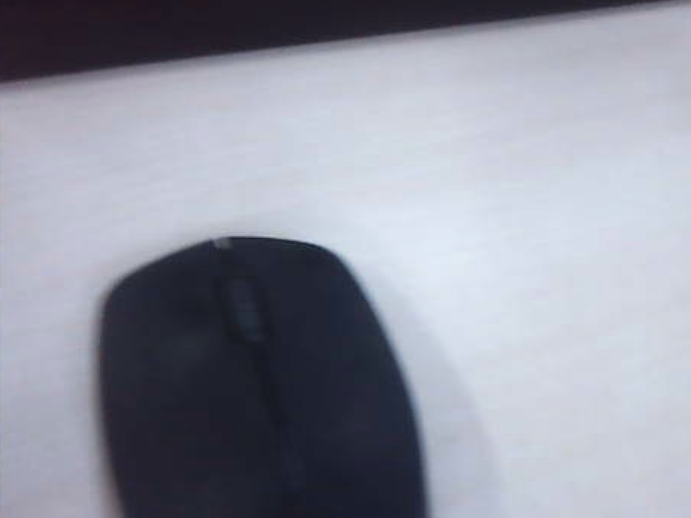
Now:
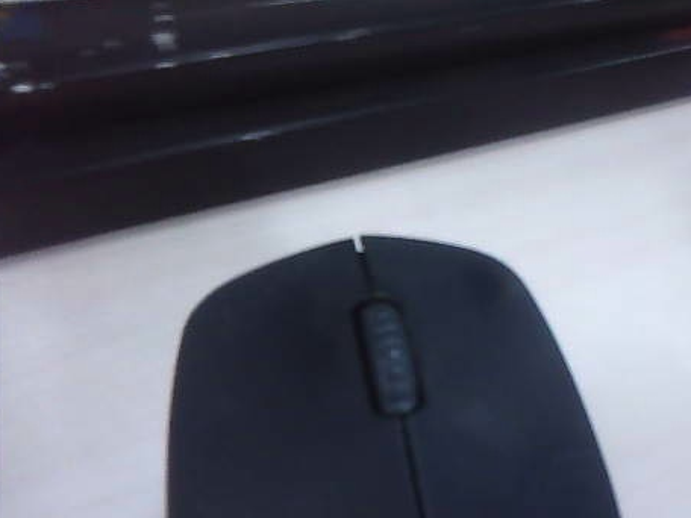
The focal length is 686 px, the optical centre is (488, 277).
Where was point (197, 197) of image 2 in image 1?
[199, 42]
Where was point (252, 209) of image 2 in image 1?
[252, 64]
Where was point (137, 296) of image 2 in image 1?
[137, 133]
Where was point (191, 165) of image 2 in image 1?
[196, 1]
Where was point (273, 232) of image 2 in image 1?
[273, 87]
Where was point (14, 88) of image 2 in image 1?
out of view
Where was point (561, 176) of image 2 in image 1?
[557, 62]
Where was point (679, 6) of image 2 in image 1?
out of view
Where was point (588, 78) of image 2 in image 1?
out of view
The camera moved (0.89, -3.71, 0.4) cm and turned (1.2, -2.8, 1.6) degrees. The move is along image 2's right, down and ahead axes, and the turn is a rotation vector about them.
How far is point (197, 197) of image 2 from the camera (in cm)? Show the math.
Same point in image 1: (199, 42)
Lens distortion: small
With the camera's turn undone = (199, 42) rotated by (-1.2, 2.8, -1.6) degrees = (233, 70)
Parallax in y = 70 - 197 = -127 px
Pixels from centre = 70 - 277 = -207 px
Depth = (focal length × move down - pixels from centre × move ahead) / parallax = (686 × (-3.71) - (-207) × 0.4) / (-127) = (-2545.06 - (-82.8)) / (-127) = -2462.26 / (-127) = 19.4 cm
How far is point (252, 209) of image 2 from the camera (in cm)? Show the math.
Same point in image 1: (252, 64)
Lens distortion: small
With the camera's turn undone = (252, 64) rotated by (-1.2, 2.8, -1.6) degrees = (285, 89)
Parallax in y = 89 - 209 = -120 px
Pixels from centre = 89 - 277 = -188 px
Depth = (focal length × move down - pixels from centre × move ahead) / parallax = (686 × (-3.71) - (-188) × 0.4) / (-120) = (-2545.06 - (-75.2)) / (-120) = -2469.86 / (-120) = 20.6 cm
